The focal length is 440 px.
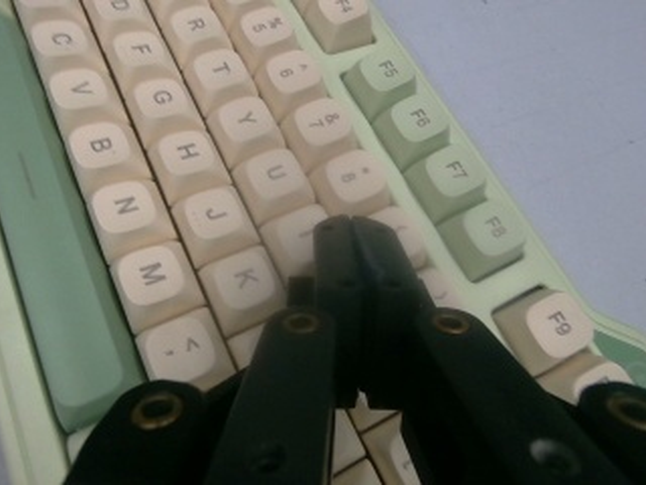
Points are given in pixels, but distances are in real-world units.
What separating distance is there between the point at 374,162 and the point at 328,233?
0.036 meters

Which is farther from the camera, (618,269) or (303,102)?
(618,269)

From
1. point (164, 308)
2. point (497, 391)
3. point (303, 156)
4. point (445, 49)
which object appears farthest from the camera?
point (445, 49)

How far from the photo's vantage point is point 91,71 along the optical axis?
0.118 meters

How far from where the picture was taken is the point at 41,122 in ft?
0.365

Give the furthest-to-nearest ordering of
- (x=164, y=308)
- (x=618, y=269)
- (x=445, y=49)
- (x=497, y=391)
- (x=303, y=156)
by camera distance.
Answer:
(x=445, y=49), (x=618, y=269), (x=303, y=156), (x=164, y=308), (x=497, y=391)

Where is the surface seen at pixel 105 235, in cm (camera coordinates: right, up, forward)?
(-5.1, 0.2, 10.1)

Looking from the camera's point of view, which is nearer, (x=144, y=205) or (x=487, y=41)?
(x=144, y=205)

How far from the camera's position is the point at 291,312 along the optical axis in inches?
2.92

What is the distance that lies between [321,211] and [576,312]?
0.068 m

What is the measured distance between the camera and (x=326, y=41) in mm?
142

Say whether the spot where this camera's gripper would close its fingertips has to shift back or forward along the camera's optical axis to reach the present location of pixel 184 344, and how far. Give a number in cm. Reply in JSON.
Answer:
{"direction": "back", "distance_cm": 1.8}

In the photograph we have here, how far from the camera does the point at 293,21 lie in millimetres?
143

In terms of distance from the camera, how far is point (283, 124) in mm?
125

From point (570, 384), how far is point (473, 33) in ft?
0.572

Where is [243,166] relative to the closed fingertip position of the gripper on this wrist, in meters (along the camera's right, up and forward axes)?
(-0.028, 0.027, 0.004)

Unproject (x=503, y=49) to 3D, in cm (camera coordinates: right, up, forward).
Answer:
(8.8, 9.4, 21.4)

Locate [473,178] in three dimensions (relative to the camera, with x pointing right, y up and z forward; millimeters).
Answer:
(41, 17, 121)

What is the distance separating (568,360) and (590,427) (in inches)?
2.13

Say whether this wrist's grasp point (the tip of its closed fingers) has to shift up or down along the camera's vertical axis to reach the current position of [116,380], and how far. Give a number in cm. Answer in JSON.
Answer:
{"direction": "down", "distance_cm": 2.2}

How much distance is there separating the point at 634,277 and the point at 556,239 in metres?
0.035

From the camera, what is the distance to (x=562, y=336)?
0.108 m

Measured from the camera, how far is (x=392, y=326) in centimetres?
7.6

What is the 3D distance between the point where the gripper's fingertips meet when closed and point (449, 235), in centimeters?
3.0

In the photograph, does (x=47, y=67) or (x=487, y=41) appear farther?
(x=487, y=41)

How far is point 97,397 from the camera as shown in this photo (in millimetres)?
88

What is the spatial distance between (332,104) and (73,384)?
3.73 inches
